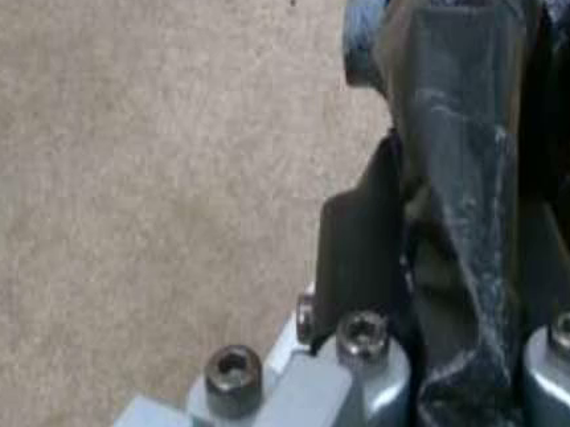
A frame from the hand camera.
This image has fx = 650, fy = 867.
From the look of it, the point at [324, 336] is 100 millimetres from the camera.
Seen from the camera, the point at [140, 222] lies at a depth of 466 millimetres.
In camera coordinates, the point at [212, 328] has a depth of 461 millimetres.
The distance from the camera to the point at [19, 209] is 441 millimetres.
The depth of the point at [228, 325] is 465 millimetres.
